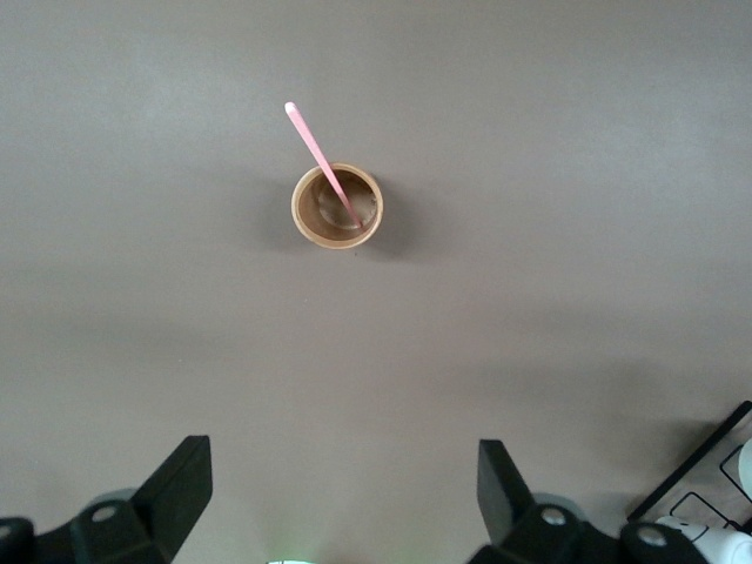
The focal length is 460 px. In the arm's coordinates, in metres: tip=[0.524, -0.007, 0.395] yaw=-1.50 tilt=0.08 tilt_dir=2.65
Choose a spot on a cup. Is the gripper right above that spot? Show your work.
Cup: at (314, 222)
Spot straight below the gripper: (381, 272)
Error right in the image ≈ -0.066 m
Error up in the image ≈ 0.065 m
Image right, in the arm's axes = (cos(yaw), sin(yaw)) = (cos(-1.50), sin(-1.50)) = (0.071, -0.997)
Image up, in the arm's axes = (-sin(yaw), cos(yaw)) = (0.997, 0.071)
Move = error right · image right + error up · image up = -0.066 · (0.071, -0.997) + 0.065 · (0.997, 0.071) = (0.060, 0.070) m
New position = tip + move = (0.524, -0.007) + (0.060, 0.070) = (0.584, 0.063) m
Length of the move = √(0.060² + 0.070²) = 0.092 m
Lined up (within 0.02 m)? 0.092 ≥ 0.02, so no
